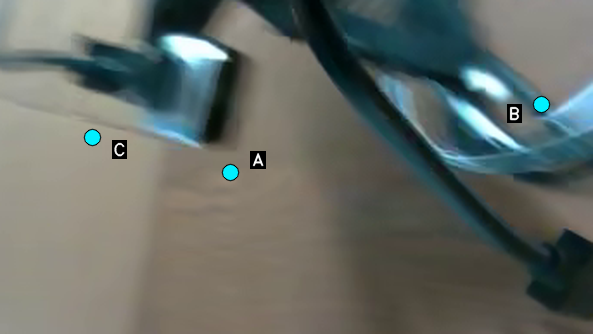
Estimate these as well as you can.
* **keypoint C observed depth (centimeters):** 77.8
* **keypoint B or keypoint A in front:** keypoint B
